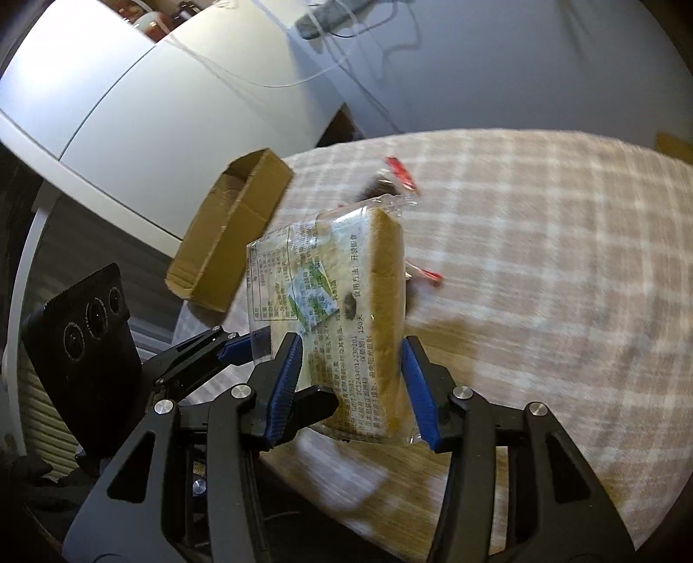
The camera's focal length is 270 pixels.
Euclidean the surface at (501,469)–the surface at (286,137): 727 mm
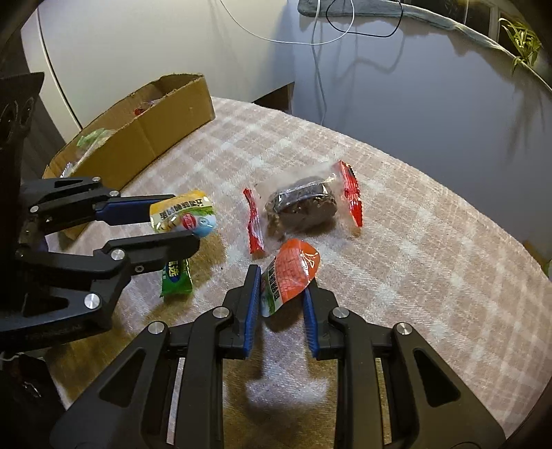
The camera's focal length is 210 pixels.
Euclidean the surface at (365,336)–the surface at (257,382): 74 mm
